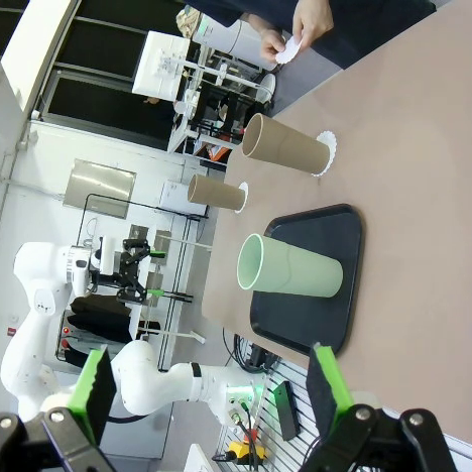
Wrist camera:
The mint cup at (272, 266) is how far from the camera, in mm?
About 510 millimeters
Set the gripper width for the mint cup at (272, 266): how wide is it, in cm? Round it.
About 7 centimeters
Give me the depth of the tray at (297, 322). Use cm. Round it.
About 66 centimeters
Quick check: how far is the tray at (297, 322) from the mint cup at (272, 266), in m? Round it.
About 0.21 meters
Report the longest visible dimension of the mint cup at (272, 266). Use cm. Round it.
About 17 centimeters
